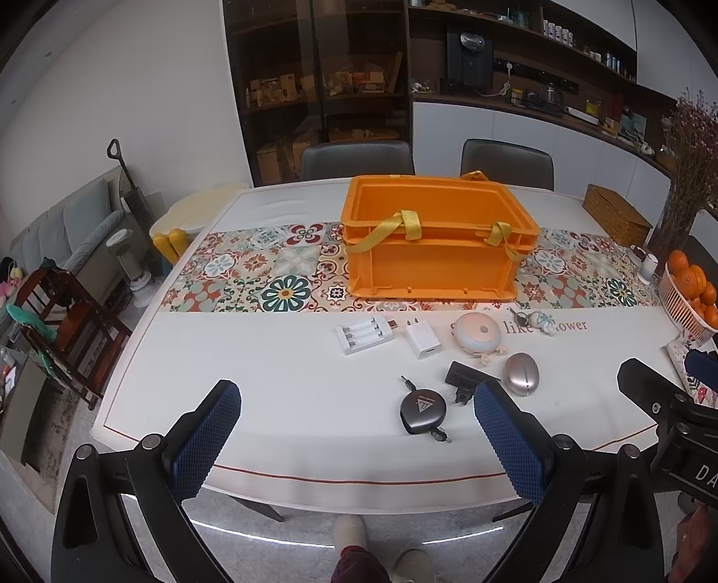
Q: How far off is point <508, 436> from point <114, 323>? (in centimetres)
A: 154.3 cm.
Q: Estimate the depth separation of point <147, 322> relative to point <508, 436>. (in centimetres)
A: 37.8 cm.
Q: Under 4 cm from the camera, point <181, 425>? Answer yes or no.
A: No.
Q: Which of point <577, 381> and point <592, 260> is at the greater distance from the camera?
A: Point <592, 260>.
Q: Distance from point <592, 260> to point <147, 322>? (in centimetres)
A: 102.7 cm.
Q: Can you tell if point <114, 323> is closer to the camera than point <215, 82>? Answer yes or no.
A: Yes.
